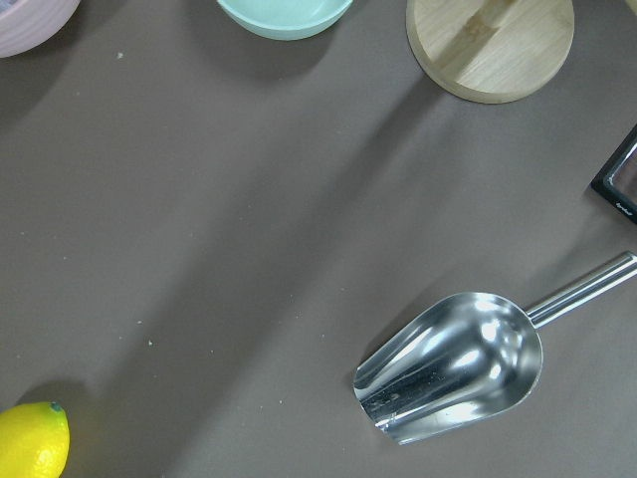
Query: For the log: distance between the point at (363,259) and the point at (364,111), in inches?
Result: 5.1 in
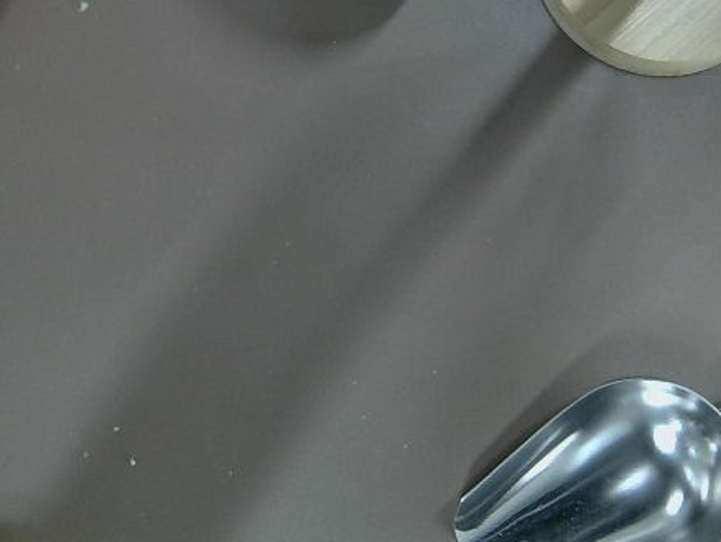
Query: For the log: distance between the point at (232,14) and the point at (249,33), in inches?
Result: 0.6 in
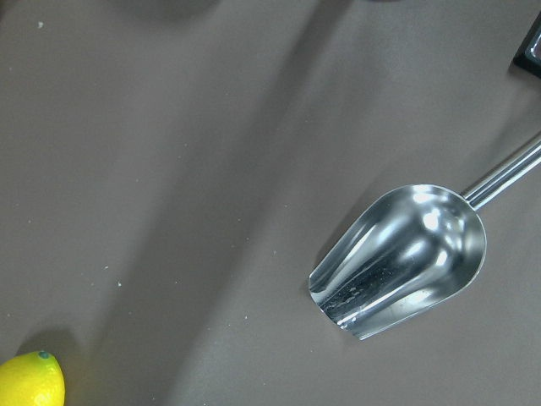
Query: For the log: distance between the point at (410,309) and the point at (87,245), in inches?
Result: 11.3 in
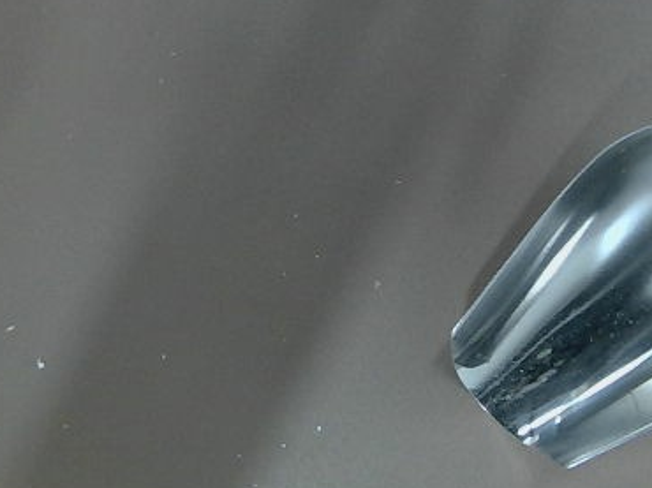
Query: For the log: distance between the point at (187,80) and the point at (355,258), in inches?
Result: 3.9 in
